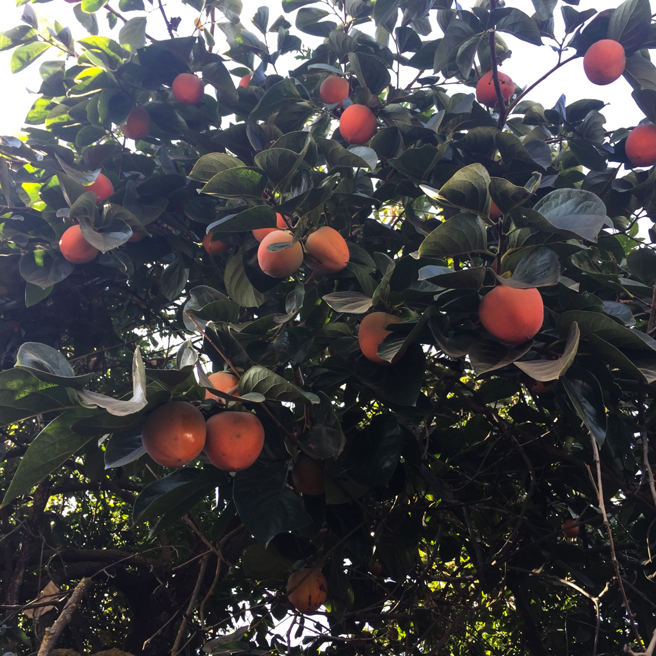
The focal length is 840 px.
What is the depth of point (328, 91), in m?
1.497
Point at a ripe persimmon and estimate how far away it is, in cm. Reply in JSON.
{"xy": [173, 434], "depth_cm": 91.2}
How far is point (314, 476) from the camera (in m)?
1.200
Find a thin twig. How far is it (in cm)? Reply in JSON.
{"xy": [609, 533], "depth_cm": 97.0}
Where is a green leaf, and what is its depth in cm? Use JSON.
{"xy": [268, 500], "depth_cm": 106.3}
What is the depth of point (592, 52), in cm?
137.3
